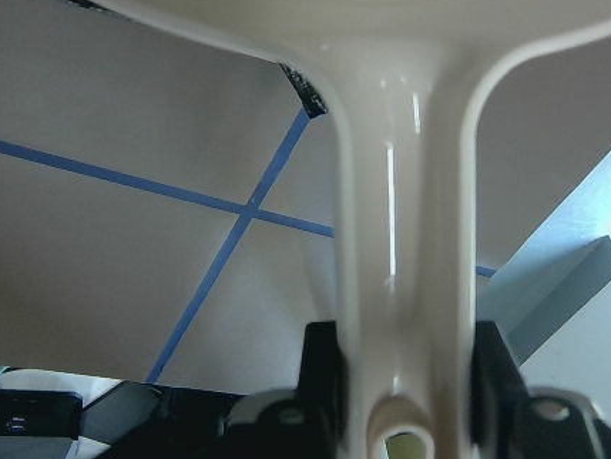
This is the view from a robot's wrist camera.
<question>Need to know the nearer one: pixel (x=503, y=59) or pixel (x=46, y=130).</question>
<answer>It's pixel (x=503, y=59).</answer>
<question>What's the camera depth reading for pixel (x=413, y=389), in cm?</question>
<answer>Its depth is about 14.7 cm.</answer>
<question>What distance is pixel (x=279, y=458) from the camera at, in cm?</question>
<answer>9.6 cm.</answer>
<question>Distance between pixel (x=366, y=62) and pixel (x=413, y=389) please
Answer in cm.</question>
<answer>About 7.3 cm apart.</answer>
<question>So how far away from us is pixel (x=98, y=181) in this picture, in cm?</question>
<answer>Approximately 46.4 cm.</answer>
